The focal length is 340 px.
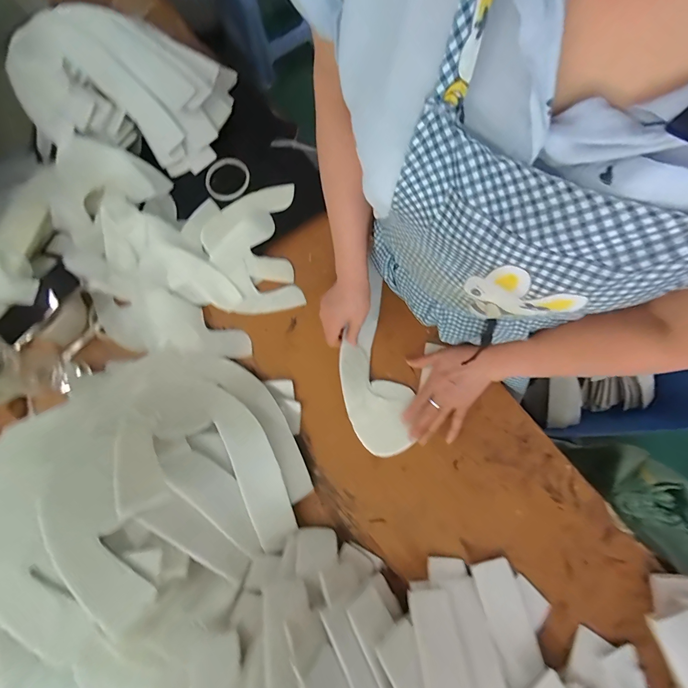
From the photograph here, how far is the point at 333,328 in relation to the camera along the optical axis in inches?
21.41

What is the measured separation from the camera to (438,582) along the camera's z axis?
48.9 cm

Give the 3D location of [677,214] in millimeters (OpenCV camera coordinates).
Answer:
(156, -61, 160)

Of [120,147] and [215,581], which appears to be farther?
[120,147]

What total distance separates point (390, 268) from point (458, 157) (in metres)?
0.263

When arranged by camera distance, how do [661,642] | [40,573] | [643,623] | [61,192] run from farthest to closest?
[61,192] → [643,623] → [661,642] → [40,573]

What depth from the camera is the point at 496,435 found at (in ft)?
1.804

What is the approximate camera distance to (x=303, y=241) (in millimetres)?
632

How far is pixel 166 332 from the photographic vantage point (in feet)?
2.031

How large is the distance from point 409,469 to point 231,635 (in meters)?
0.320

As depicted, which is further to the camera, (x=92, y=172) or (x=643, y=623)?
(x=92, y=172)

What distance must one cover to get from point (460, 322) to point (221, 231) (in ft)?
1.498

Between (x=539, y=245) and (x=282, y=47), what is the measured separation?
171.8 centimetres

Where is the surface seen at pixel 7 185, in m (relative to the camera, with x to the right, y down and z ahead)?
(-0.652, -0.308, 0.663)

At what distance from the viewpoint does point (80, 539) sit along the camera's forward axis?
38.5 cm

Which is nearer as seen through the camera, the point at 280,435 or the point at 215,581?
the point at 215,581

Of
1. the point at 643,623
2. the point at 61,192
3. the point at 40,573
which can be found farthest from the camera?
the point at 61,192

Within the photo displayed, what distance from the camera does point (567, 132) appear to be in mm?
164

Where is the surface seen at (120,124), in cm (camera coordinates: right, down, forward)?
(-41.5, -40.6, 63.5)

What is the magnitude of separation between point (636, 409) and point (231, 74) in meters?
1.417

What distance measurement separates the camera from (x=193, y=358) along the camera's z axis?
57.3cm

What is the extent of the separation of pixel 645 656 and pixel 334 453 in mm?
515

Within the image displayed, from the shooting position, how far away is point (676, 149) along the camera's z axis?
15.1 centimetres
